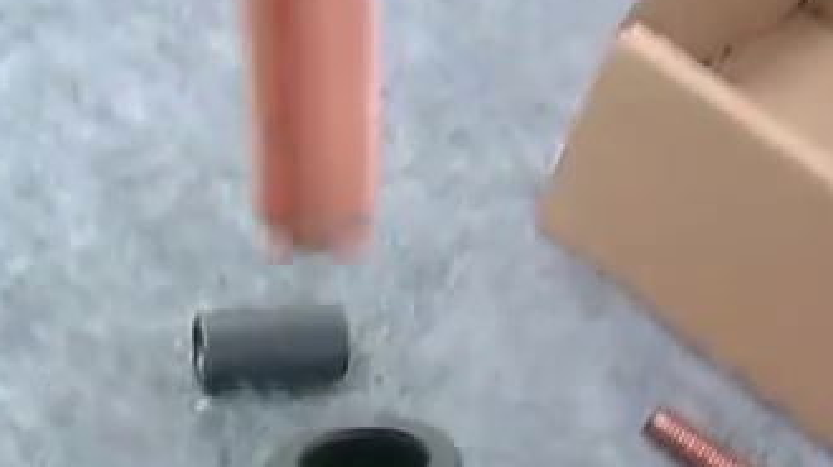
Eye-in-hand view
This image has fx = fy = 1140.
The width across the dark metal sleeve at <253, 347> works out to 18 millimeters.
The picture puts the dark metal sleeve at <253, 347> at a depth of 257 millimeters.
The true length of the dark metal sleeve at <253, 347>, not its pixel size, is 36 millimeters.
